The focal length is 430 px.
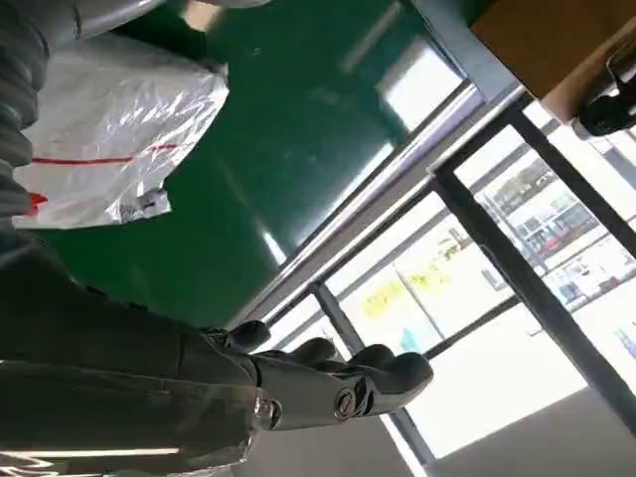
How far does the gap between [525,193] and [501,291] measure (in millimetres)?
641

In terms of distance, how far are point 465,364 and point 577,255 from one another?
96.5 centimetres

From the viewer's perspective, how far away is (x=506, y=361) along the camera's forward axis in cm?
268.3

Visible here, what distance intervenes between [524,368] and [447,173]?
1.331 metres

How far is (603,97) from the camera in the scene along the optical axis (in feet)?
1.543

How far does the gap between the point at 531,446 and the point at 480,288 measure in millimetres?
976

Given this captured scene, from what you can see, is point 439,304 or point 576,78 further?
point 439,304

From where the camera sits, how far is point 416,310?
300.6 cm

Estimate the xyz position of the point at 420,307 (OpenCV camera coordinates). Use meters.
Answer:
(0.717, 0.482, 2.989)

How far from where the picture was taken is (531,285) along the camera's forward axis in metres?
2.604

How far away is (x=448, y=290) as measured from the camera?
2.903m

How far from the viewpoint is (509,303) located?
2.690 m

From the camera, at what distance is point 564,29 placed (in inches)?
16.88

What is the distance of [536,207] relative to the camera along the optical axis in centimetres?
266.5

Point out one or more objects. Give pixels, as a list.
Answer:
- parcel (111, 139)

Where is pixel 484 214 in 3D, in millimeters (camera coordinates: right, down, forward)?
(1079, -157, 2780)
